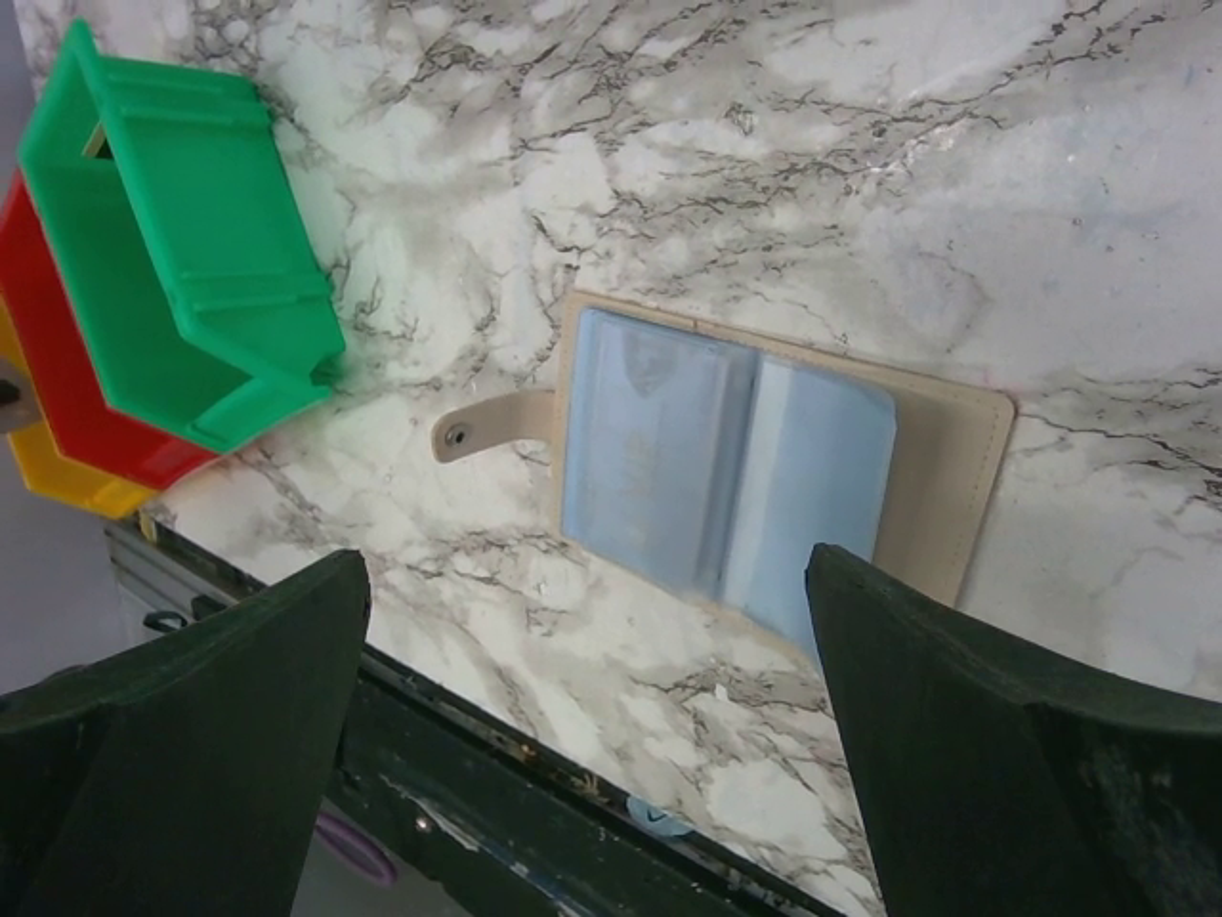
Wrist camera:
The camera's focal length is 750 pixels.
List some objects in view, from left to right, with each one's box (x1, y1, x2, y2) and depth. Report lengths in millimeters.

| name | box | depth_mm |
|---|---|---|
| red plastic bin | [0, 172, 218, 491] | 476 |
| yellow plastic bin | [0, 298, 157, 518] | 549 |
| green plastic bin | [19, 21, 344, 451] | 330 |
| beige wallet | [432, 292, 1014, 606] | 210 |

